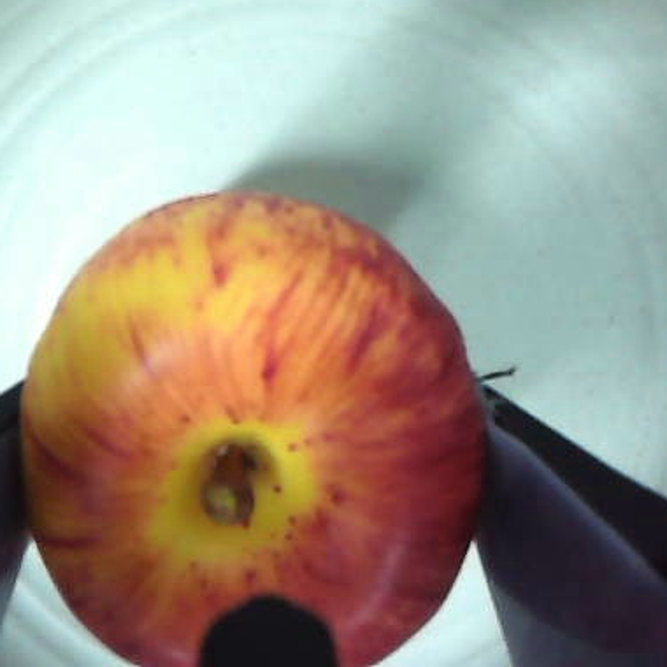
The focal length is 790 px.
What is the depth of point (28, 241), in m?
0.17
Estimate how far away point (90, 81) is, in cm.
15.8
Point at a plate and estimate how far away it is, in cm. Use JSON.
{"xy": [385, 34], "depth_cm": 15.7}
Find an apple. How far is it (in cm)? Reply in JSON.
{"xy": [251, 413], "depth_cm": 9.9}
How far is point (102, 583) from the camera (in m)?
0.10
